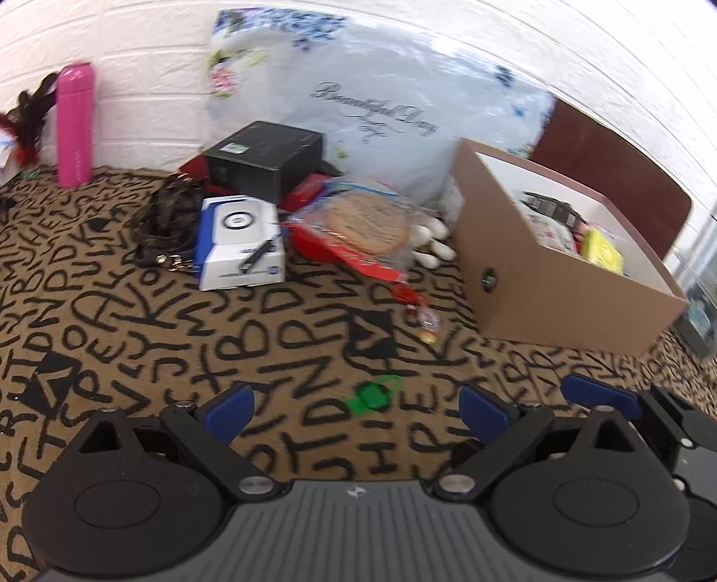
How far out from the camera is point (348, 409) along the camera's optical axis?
23.5cm

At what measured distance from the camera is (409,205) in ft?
1.307

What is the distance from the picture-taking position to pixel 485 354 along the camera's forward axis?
0.304 metres

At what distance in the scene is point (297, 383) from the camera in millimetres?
242

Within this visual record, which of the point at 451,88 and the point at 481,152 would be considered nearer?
the point at 451,88

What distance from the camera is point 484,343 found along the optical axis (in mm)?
317

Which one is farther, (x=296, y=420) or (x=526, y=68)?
(x=526, y=68)

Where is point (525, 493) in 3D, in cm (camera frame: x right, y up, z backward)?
(3.2, -3.9, -5.1)

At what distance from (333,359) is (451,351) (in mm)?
108

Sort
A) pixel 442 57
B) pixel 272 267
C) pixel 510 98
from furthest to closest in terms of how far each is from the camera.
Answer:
pixel 510 98
pixel 442 57
pixel 272 267

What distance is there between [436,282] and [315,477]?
24.4cm

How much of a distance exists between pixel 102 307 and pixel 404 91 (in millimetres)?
429

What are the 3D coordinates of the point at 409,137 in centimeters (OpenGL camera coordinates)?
(7.1, 21.4, -43.9)

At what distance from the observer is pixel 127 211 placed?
13.46 inches

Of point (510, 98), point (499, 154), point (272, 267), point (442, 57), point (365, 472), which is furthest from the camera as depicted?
point (499, 154)

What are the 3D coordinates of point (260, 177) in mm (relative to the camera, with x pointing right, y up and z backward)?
(-98, 115, -320)

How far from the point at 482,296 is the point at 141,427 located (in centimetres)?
32.0

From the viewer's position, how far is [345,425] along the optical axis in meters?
0.225

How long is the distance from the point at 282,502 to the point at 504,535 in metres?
0.040

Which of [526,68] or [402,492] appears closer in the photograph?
[402,492]

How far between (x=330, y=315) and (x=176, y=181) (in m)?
0.263

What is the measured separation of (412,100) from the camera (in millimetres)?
403

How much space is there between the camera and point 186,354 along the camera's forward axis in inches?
9.19
